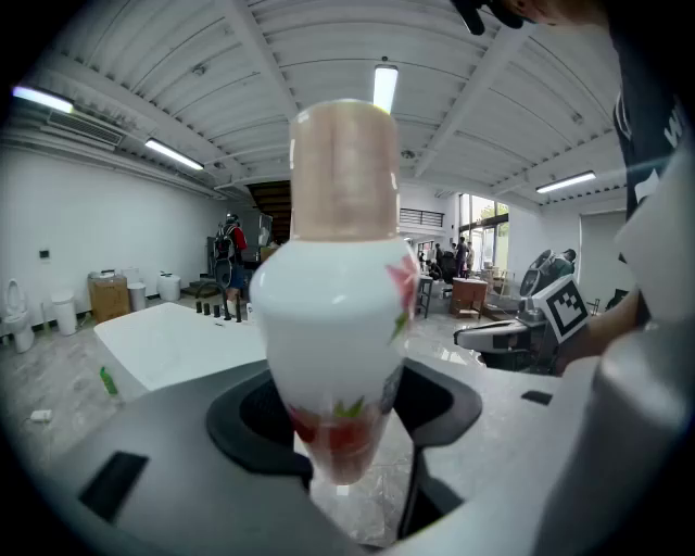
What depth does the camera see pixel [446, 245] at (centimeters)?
approx. 695.3 cm
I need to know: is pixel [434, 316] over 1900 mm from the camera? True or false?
true
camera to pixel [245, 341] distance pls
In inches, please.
approx. 31.8 in
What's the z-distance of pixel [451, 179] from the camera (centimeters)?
approx. 287.2 cm
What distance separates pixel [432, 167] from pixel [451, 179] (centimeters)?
approx. 56.6 cm
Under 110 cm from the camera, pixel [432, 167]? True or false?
false
